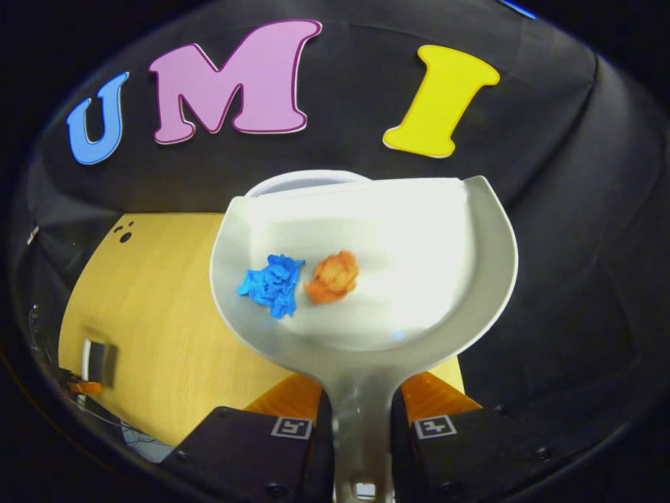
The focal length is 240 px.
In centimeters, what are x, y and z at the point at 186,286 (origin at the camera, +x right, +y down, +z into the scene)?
(-27.4, 6.8, 36.4)

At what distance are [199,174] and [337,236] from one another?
1.119 feet

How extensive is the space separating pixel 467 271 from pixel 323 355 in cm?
11.3

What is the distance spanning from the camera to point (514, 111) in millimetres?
193

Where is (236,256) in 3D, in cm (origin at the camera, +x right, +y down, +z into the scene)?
(-7.5, 0.4, 16.7)

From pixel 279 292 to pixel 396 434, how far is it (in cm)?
12.5

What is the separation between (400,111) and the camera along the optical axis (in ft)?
0.804

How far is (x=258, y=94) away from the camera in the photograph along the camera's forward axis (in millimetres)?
229

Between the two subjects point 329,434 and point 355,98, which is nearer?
point 329,434

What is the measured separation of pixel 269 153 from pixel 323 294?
0.283m

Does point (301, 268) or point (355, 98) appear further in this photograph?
point (355, 98)

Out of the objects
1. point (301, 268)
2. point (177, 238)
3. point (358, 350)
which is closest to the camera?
point (358, 350)

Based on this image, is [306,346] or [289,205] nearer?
[306,346]

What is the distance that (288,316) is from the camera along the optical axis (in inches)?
6.18

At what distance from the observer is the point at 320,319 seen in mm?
152

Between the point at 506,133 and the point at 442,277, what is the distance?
0.960 ft

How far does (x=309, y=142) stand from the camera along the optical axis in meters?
0.308

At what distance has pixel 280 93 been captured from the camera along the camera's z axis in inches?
9.10

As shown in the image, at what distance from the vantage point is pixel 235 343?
0.302 m

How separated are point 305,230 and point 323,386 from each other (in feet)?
0.414

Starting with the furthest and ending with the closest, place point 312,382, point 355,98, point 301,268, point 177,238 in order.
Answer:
point 177,238
point 355,98
point 301,268
point 312,382

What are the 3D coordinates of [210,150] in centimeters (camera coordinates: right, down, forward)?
(-20.6, -18.4, 31.0)

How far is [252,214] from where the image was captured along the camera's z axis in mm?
190
